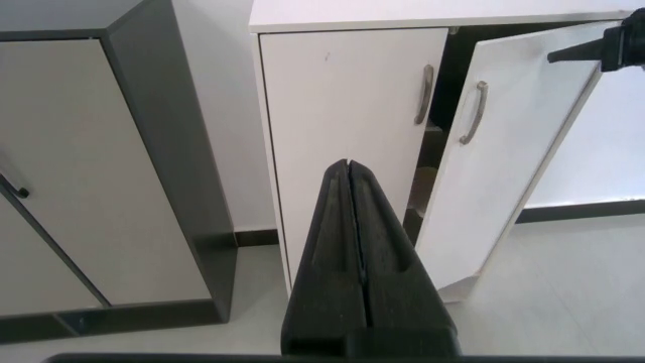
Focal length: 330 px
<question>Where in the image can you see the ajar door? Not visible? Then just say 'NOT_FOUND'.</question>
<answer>[514, 150]</answer>
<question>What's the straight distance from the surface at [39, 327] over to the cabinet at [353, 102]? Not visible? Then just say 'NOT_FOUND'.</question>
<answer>92.5 cm</answer>
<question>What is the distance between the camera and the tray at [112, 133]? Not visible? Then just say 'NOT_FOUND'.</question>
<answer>NOT_FOUND</answer>
